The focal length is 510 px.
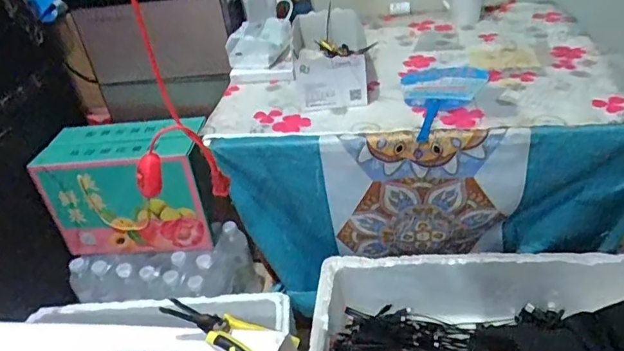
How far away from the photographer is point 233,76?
98.3 centimetres

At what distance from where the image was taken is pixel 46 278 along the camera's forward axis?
3.474ft

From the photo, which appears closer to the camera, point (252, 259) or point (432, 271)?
point (432, 271)

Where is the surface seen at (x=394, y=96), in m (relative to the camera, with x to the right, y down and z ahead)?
(0.142, -0.136, 0.875)

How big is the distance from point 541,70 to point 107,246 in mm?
916

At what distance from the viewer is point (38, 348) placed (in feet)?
1.820

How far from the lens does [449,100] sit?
841 mm

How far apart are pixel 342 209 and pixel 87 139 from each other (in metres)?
0.546

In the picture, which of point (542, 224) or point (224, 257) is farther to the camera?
point (224, 257)

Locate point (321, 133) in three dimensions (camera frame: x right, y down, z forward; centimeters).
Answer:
(1.5, -6.7, 80.7)

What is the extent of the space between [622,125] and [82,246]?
1015mm

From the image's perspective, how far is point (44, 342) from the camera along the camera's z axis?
1.844 ft

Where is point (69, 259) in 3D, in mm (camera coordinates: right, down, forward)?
(-513, 177, 1078)

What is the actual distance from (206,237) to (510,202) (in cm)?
58.9

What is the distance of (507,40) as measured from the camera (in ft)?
3.328

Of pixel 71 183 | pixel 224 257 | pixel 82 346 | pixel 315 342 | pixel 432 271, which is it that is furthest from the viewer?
pixel 224 257

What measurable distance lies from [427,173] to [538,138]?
170 mm

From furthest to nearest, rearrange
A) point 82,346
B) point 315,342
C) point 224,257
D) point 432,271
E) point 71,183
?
1. point 224,257
2. point 71,183
3. point 432,271
4. point 315,342
5. point 82,346

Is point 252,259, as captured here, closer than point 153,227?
No

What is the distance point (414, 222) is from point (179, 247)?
1.612 ft

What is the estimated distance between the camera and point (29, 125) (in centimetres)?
101.5

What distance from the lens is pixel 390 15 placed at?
3.924 feet

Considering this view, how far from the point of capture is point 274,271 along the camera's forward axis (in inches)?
38.38
